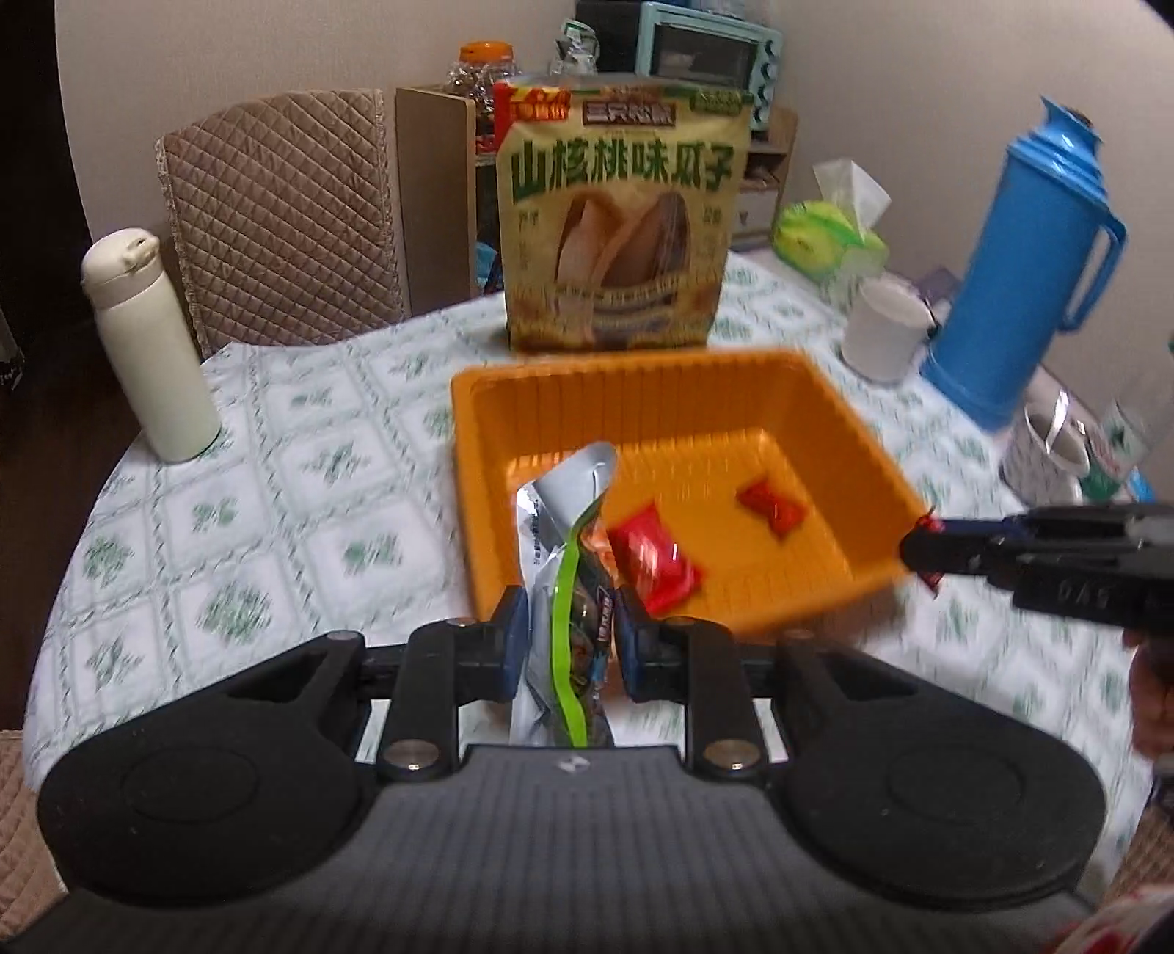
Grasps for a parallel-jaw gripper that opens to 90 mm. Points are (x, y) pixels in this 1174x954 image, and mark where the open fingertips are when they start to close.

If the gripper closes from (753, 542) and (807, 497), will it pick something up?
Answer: No

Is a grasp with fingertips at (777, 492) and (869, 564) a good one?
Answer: No

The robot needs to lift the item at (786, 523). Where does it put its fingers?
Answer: [[728, 483], [807, 542]]

